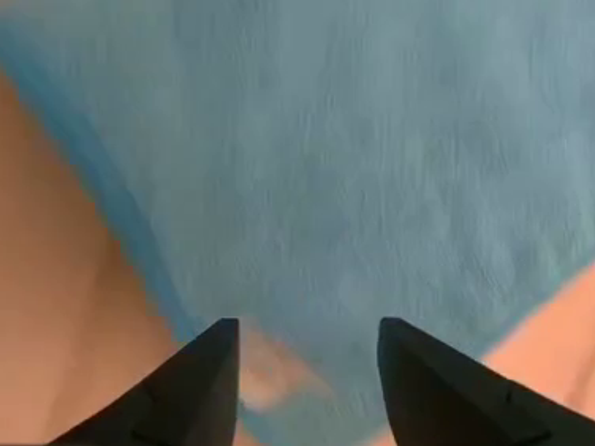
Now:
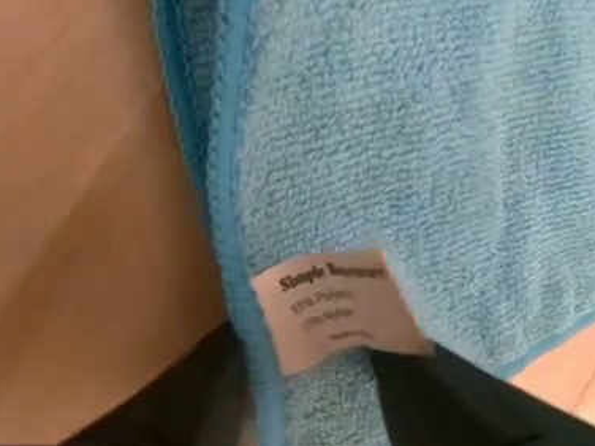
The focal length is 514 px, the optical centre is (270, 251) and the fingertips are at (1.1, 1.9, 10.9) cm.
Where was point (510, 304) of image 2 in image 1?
[479, 282]
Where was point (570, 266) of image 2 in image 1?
[540, 226]
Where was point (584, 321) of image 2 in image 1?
[575, 268]
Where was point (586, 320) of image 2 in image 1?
[577, 266]
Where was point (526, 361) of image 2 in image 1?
[512, 323]
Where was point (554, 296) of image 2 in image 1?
[528, 260]
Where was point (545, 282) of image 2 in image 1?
[513, 250]
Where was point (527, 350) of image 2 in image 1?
[510, 314]
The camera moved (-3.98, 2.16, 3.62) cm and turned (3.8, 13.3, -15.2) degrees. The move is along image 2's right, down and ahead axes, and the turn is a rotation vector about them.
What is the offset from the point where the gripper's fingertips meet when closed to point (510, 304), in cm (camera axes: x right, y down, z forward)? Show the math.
Same point in image 1: (479, 282)
Lens distortion: small
Corrected for the turn = (479, 282) rotated by (-3.8, -13.3, 15.2) degrees = (334, 349)
Disparity in x = 334 - 510 = -176 px
Pixels from centre = 334 - 270 = 64 px
Depth = (focal length · move right - pixels from centre · move ahead) / disparity = (514 · (-3.98) - 64 · 3.62) / (-176) = (-2045.72 - 231.68) / (-176) = -2277.4 / (-176) = 12.9 cm
Right of the camera = (x - centre x) · depth / focal length = (510 - 270) · 12.9 / 514 = 6.0 cm
Down from the camera = (y - centre y) · depth / focal length = (304 - 251) · 12.9 / 514 = 1.3 cm
From the fingertips = (right, down, depth) - fingertips = (6.0, 1.3, 12.9) - (1.1, 1.9, 10.9) = (4.9, -0.6, 2.0) cm
Between the fingers? no
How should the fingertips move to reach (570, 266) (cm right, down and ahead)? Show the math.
Same point in image 1: (540, 226)
Lens distortion: small
Corrected for the turn = (540, 226) rotated by (-3.8, -13.3, 15.2) degrees = (397, 311)
Disparity in x = 397 - 570 = -173 px
Pixels from centre = 397 - 270 = 127 px
Depth = (focal length · move right - pixels from centre · move ahead) / disparity = (514 · (-3.98) - 127 · 3.62) / (-173) = (-2045.72 - 459.74) / (-173) = -2505.46 / (-173) = 14.5 cm
Right of the camera = (x - centre x) · depth / focal length = (570 - 270) · 14.5 / 514 = 8.5 cm
Down from the camera = (y - centre y) · depth / focal length = (266 - 251) · 14.5 / 514 = 0.4 cm
From the fingertips = (right, down, depth) - fingertips = (8.5, 0.4, 14.5) - (1.1, 1.9, 10.9) = (7.4, -1.5, 3.6) cm
Between the fingers? no
